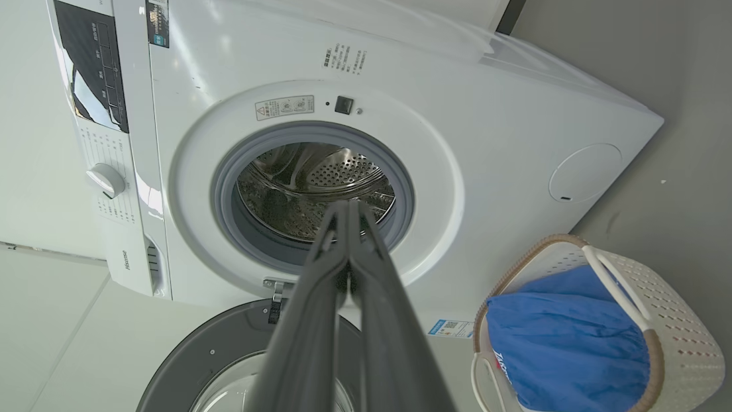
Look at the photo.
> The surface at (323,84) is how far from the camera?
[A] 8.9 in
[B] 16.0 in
B
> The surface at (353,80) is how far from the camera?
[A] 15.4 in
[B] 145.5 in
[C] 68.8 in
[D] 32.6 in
A
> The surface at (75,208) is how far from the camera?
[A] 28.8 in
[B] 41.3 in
B
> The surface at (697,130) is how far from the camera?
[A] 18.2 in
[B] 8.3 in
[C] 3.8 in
A
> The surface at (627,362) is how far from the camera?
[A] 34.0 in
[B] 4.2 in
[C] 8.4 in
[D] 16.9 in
D
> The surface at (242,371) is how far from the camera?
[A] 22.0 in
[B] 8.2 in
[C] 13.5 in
A
